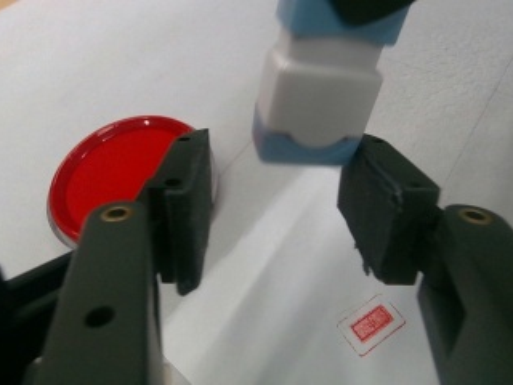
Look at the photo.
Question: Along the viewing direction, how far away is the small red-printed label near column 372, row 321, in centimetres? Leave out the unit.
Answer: 12.8

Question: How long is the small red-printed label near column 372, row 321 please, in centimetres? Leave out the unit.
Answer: 2.2

